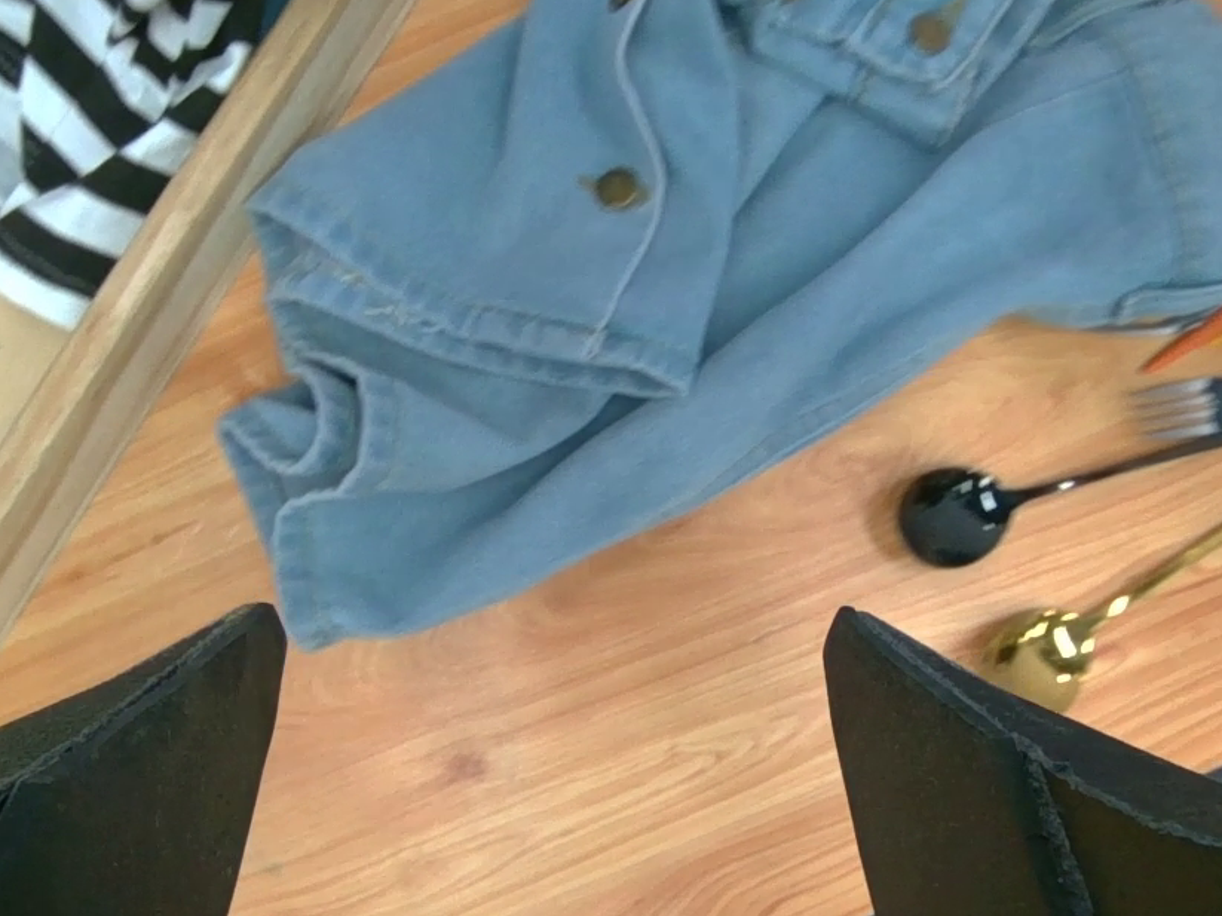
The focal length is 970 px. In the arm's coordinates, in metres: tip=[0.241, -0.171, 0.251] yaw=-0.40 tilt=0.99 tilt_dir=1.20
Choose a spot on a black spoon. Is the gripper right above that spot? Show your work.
Black spoon: pixel (958, 505)
Spot straight below the gripper: (587, 626)
Gap right in the picture: about 0.141 m
Gap up in the picture: about 0.047 m
Picture right, in the arm's axes = (cos(yaw), sin(yaw)) = (cos(-0.40), sin(-0.40)) = (0.921, -0.389)
Picture up, in the arm's axes = (-sin(yaw), cos(yaw)) = (0.389, 0.921)
Move = gap right * picture right + gap up * picture up = 0.141 * (0.921, -0.389) + 0.047 * (0.389, 0.921) = (0.148, -0.012) m
Target = tip + move = (0.241, -0.171) + (0.148, -0.012) = (0.389, -0.183) m
Distance to move = sqrt(0.148^2 + (-0.012)^2) = 0.148 m
Lined up (within 0.02 m)? 0.148 >= 0.02, so no
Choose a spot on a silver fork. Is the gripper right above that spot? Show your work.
Silver fork: pixel (1209, 404)
Spot straight below the gripper: (587, 626)
Gap right in the picture: about 0.249 m
Gap up in the picture: about 0.090 m
Picture right, in the arm's axes = (cos(yaw), sin(yaw)) = (cos(-0.40), sin(-0.40)) = (0.921, -0.389)
Picture up, in the arm's axes = (-sin(yaw), cos(yaw)) = (0.389, 0.921)
Move = gap right * picture right + gap up * picture up = 0.249 * (0.921, -0.389) + 0.090 * (0.389, 0.921) = (0.264, -0.014) m
Target = tip + move = (0.241, -0.171) + (0.264, -0.014) = (0.505, -0.185) m
Distance to move = sqrt(0.264^2 + (-0.014)^2) = 0.264 m
Lined up (within 0.02 m)? 0.264 >= 0.02, so no
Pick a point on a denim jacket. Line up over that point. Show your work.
Denim jacket: pixel (636, 248)
Spot straight below the gripper: (587, 626)
Gap right in the picture: about 0.018 m
Gap up in the picture: about 0.141 m
Picture right, in the arm's axes = (cos(yaw), sin(yaw)) = (cos(-0.40), sin(-0.40)) = (0.921, -0.389)
Picture up, in the arm's axes = (-sin(yaw), cos(yaw)) = (0.389, 0.921)
Move = gap right * picture right + gap up * picture up = 0.018 * (0.921, -0.389) + 0.141 * (0.389, 0.921) = (0.071, 0.123) m
Target = tip + move = (0.241, -0.171) + (0.071, 0.123) = (0.312, -0.048) m
Distance to move = sqrt(0.071^2 + 0.123^2) = 0.142 m
Lined up before the move (within 0.02 m)? 0.142 >= 0.02, so no
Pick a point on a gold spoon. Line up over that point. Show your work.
Gold spoon: pixel (1044, 642)
Spot straight below the gripper: (587, 626)
Gap right in the picture: about 0.173 m
Gap up in the picture: about -0.004 m
Picture right, in the arm's axes = (cos(yaw), sin(yaw)) = (cos(-0.40), sin(-0.40)) = (0.921, -0.389)
Picture up, in the arm's axes = (-sin(yaw), cos(yaw)) = (0.389, 0.921)
Move = gap right * picture right + gap up * picture up = 0.173 * (0.921, -0.389) + (-0.004) * (0.389, 0.921) = (0.158, -0.071) m
Target = tip + move = (0.241, -0.171) + (0.158, -0.071) = (0.399, -0.242) m
Distance to move = sqrt(0.158^2 + (-0.071)^2) = 0.173 m
Lined up before the move (within 0.02 m)? 0.173 >= 0.02, so no
